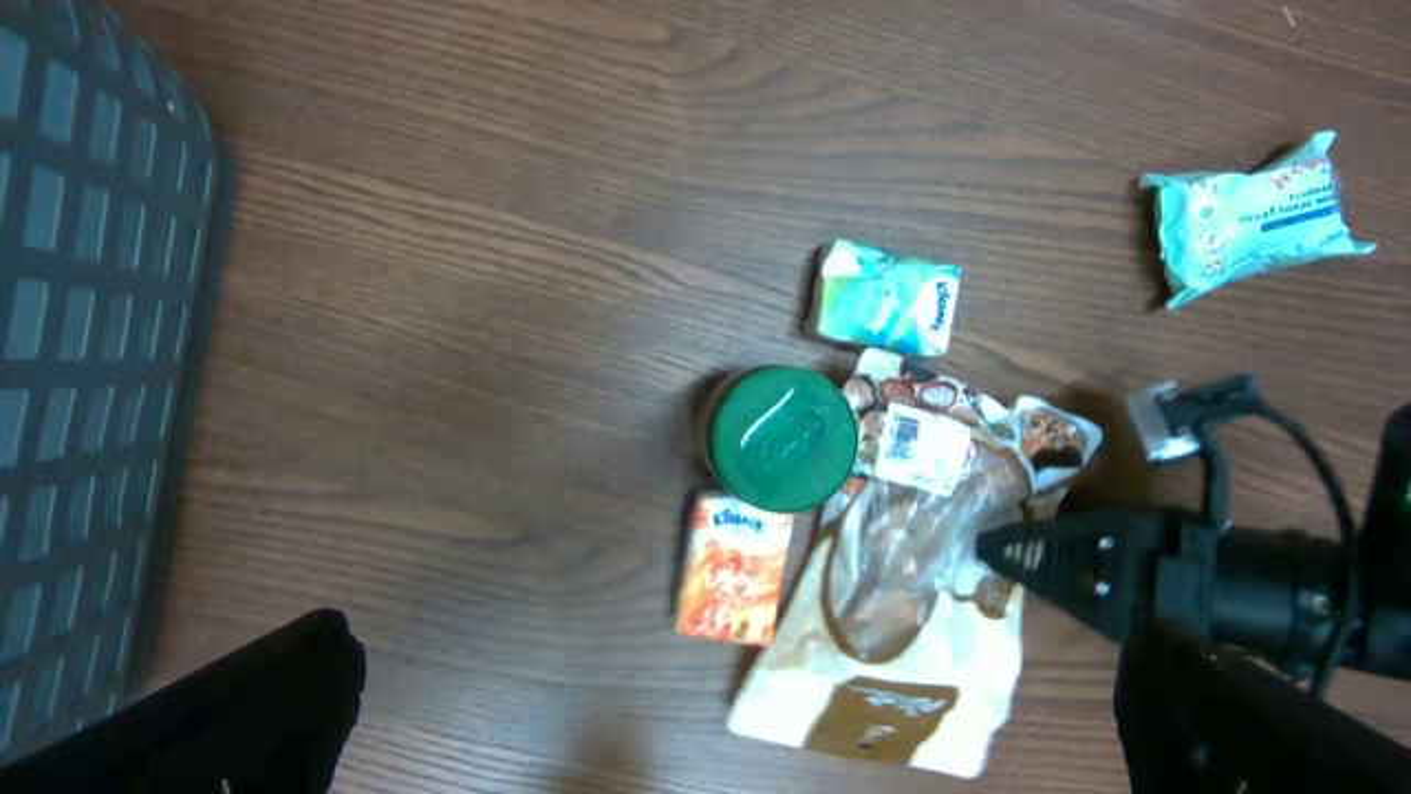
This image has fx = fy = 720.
**Question:** Select the object that is smaller in real life: the green-lidded can at x=777, y=417 or the white label at x=922, y=455.
**Answer:** The white label

**Question:** The teal packet at x=1246, y=223 is the target. Which way does the white label at x=922, y=455 have to move in the image to reach it, right or left?
**Answer:** Right

**Question:** In terms of the image's left and right, which way does the teal packet at x=1246, y=223 go to reach the green-lidded can at x=777, y=417?
**Answer:** Left

**Question:** Which way, up or down in the image, would the green-lidded can at x=777, y=417 have to slide to end up at the teal packet at x=1246, y=223?
**Answer:** Up

**Question:** Image-space vertical direction needed to move the teal packet at x=1246, y=223 onto the white label at x=922, y=455: up or down?
**Answer:** Down

